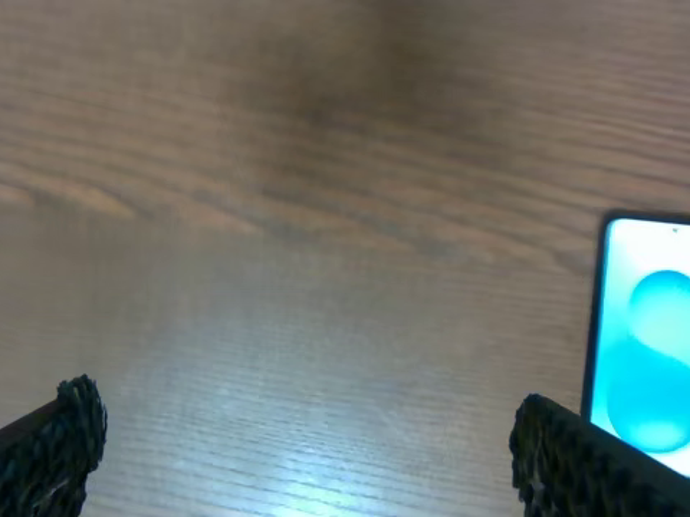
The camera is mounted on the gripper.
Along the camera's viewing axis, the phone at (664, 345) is 274mm out.
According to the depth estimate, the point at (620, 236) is 274mm from the camera.
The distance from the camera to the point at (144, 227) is 262mm.
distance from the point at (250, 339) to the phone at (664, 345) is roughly 233mm
